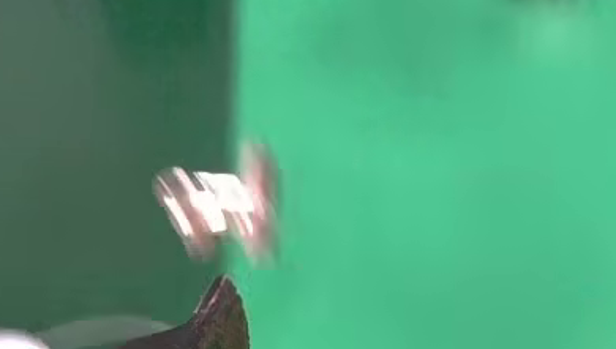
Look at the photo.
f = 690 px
distance from camera to the spot at pixel (564, 285): 37.0 cm.
measured distance the spot at pixel (261, 250) to the spot at pixel (340, 92): 13.1 cm.
depth gap the spot at pixel (332, 79) vs the spot at pixel (375, 199): 6.6 cm.
farther item, the spot at pixel (261, 250) vs the spot at pixel (231, 75): The spot at pixel (231, 75).
